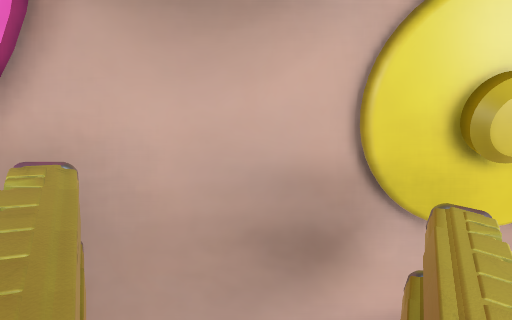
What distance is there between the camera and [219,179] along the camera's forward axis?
17.8 centimetres

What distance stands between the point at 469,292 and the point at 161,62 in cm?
13.1

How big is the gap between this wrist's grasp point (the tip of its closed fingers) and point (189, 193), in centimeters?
4.9

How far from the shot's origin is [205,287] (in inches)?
8.02

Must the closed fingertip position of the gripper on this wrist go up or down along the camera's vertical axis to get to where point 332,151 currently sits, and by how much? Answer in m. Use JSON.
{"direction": "up", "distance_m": 0.031}

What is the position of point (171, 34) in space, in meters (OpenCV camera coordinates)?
(-0.033, -0.050, 0.153)

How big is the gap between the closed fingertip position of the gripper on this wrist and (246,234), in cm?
4.7

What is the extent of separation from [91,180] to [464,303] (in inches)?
6.09

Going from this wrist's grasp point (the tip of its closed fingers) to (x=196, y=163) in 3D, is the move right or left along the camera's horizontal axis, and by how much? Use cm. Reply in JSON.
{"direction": "left", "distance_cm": 2.6}

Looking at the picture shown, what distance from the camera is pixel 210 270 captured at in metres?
0.199

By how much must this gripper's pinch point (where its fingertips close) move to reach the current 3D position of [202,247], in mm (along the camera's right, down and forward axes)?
(-26, 16, 49)

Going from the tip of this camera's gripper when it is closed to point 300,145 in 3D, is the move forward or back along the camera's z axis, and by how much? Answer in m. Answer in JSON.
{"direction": "forward", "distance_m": 0.027}

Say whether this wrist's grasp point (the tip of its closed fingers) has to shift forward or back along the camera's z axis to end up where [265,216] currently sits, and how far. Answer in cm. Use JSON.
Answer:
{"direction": "forward", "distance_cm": 4.2}

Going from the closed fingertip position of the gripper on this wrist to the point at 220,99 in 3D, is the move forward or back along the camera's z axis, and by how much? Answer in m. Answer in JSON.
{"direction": "forward", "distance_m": 0.019}

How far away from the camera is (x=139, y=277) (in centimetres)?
20.1

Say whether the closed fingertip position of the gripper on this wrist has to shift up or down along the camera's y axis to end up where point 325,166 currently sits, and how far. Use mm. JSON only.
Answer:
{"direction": "up", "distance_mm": 24}

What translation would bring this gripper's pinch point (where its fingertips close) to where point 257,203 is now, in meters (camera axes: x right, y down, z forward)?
(0.002, -0.007, 0.039)

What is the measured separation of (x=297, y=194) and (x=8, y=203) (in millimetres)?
116

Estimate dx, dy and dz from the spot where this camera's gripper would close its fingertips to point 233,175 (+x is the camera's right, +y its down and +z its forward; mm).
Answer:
(-9, -20, 33)

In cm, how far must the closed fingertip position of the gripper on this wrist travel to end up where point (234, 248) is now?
5.3
